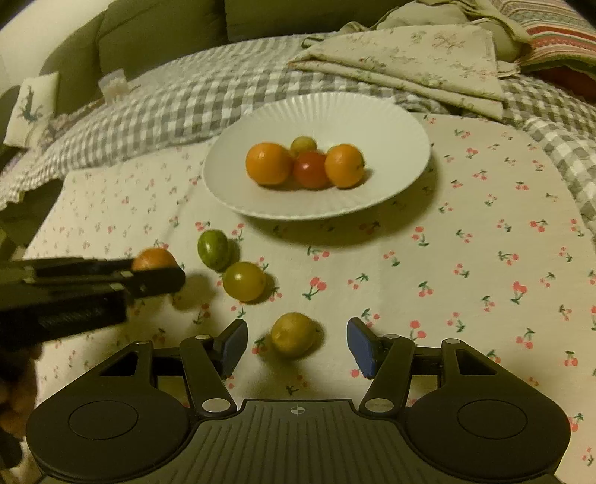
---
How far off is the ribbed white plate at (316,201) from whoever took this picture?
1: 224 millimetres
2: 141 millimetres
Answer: 1
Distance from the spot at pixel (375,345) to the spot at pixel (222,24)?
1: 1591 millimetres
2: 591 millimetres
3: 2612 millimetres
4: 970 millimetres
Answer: 4
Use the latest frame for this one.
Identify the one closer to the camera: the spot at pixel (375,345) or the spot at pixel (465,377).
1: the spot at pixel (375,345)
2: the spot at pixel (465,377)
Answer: 2
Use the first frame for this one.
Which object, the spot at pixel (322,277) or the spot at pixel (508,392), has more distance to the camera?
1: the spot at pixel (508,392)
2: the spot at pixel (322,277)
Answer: 2
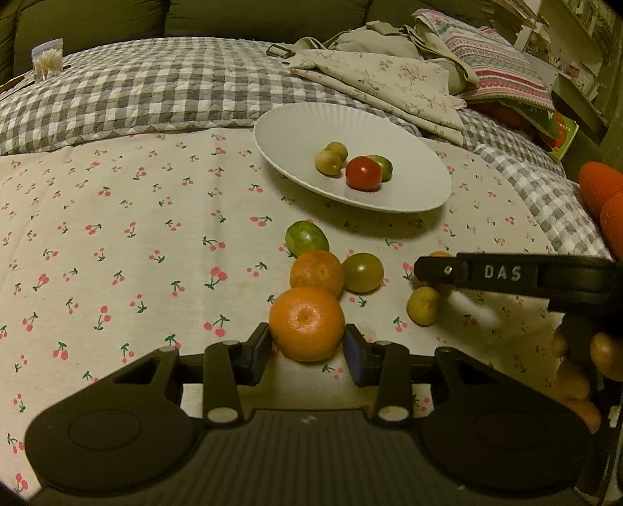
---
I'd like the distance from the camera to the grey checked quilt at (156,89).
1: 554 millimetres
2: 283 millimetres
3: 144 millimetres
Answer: 2
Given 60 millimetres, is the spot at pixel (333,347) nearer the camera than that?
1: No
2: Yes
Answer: 1
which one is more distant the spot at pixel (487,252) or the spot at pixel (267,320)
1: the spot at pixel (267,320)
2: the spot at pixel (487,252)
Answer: 2
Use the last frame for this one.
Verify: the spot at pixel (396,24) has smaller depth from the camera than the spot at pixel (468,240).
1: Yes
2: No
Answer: 2
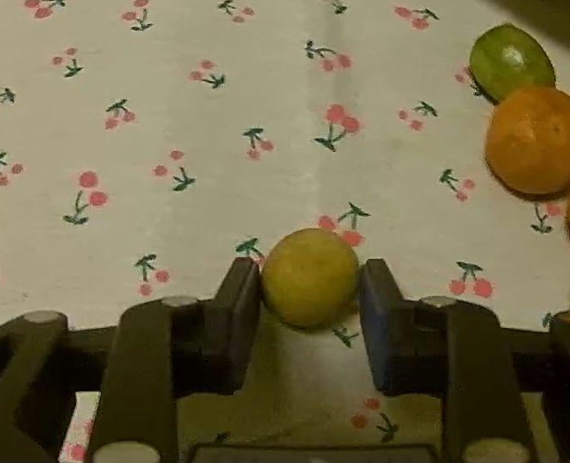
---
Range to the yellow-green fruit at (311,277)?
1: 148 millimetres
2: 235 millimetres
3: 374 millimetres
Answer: 1
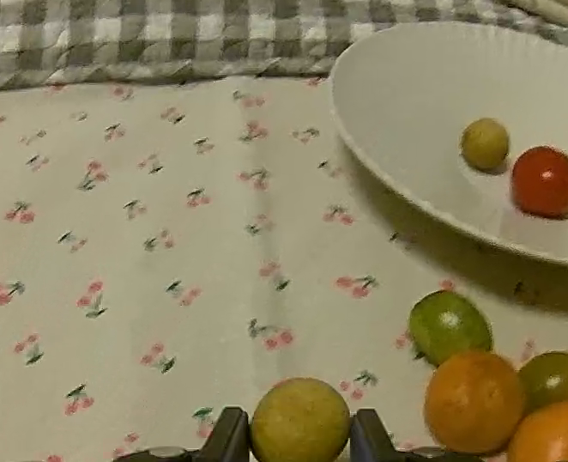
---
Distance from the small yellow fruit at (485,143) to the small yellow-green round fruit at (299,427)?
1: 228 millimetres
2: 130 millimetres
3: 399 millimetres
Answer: 1
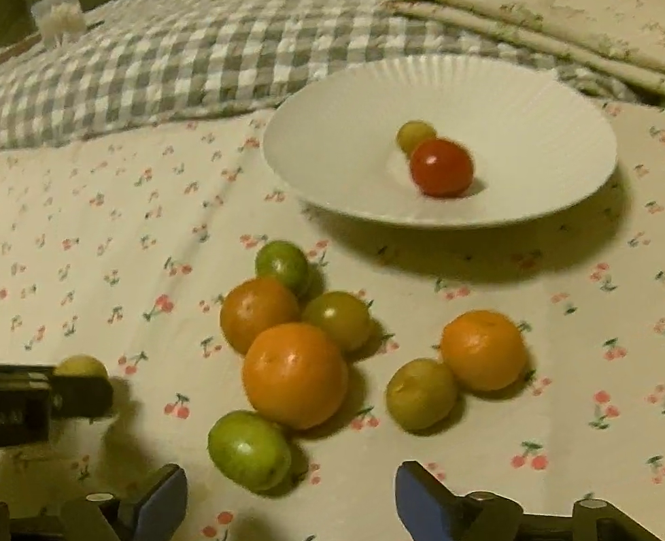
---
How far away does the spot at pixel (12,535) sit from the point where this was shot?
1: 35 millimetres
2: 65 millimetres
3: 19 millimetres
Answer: 2
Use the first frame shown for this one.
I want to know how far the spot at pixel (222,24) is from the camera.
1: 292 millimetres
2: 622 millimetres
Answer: 2
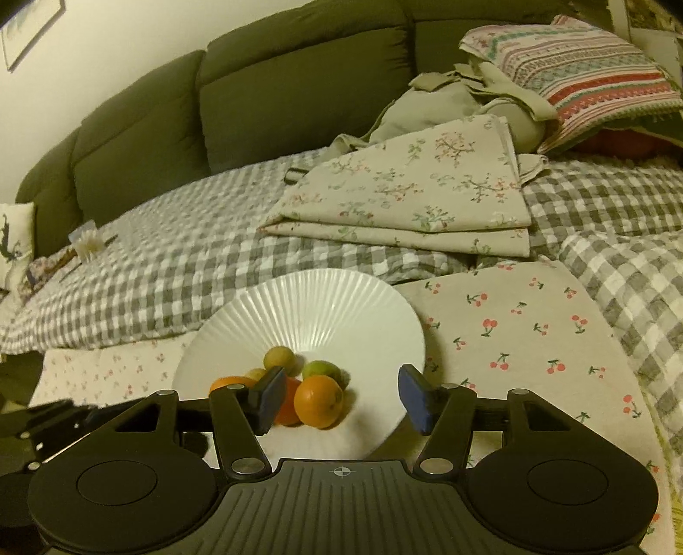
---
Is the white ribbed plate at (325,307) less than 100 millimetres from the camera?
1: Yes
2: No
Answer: 2
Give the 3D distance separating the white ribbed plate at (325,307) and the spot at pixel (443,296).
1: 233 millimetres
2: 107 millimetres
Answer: 2
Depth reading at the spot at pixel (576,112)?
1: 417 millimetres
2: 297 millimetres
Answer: 2
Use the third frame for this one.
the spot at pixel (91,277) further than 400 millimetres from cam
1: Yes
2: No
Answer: 2
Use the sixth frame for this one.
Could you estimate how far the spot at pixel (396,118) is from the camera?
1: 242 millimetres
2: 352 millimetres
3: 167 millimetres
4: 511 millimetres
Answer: 4
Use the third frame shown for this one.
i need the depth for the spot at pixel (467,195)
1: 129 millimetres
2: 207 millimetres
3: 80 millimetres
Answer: 2
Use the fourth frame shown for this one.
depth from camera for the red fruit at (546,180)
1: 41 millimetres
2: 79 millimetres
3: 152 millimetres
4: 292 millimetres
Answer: 4
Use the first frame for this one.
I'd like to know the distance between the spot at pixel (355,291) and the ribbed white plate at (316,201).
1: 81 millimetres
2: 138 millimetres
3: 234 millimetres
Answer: 1
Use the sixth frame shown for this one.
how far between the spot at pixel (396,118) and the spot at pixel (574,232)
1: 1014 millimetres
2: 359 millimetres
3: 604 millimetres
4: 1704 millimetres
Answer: 2
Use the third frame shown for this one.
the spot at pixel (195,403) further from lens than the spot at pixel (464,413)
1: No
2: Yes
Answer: 2
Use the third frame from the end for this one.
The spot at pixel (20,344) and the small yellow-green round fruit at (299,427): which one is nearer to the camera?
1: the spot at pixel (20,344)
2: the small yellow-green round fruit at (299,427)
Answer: 2
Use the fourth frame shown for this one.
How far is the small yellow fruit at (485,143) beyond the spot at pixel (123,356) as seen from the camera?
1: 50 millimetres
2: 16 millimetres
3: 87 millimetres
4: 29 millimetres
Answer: 3
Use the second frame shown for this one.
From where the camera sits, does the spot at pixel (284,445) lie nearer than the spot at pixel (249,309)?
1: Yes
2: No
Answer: 1
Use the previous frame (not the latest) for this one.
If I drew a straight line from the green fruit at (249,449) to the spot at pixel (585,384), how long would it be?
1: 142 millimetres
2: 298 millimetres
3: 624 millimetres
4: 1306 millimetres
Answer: 1
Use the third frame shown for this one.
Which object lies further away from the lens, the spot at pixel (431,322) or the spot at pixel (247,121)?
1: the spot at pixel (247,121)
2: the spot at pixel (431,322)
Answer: 1
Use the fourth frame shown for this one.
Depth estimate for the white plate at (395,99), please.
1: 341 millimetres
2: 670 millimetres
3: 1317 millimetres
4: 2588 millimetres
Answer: 1
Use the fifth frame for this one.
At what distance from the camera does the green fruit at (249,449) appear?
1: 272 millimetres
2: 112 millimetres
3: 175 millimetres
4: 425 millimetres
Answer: 3
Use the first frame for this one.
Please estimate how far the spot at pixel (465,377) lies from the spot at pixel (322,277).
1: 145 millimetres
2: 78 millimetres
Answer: 1
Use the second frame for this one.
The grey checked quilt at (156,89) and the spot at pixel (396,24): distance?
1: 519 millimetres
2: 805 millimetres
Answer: 2
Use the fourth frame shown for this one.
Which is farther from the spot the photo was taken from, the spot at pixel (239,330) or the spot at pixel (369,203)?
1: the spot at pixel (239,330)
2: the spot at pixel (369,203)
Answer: 2
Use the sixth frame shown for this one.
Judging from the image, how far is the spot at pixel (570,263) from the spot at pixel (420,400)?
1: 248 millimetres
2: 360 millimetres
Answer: 1
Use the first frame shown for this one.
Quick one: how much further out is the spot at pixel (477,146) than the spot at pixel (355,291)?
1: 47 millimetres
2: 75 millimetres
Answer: 1
